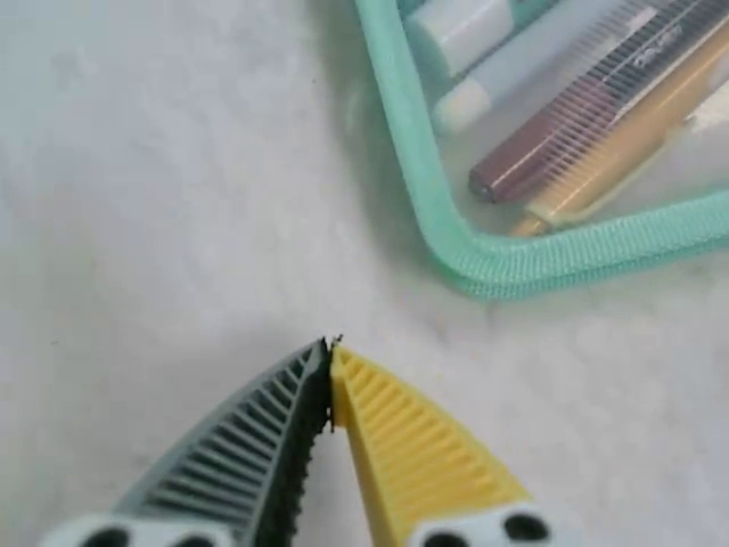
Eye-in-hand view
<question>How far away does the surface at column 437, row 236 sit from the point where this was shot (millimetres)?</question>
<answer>133</answer>
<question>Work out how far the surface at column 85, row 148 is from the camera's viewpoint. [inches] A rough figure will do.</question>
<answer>6</answer>
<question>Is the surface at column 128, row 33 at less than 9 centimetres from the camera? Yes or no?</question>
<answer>no</answer>
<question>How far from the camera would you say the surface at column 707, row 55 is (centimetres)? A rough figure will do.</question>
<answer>14</answer>
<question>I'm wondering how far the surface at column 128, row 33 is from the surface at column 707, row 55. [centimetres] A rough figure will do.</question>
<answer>17</answer>
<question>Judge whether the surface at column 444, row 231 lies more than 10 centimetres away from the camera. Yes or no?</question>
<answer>yes</answer>
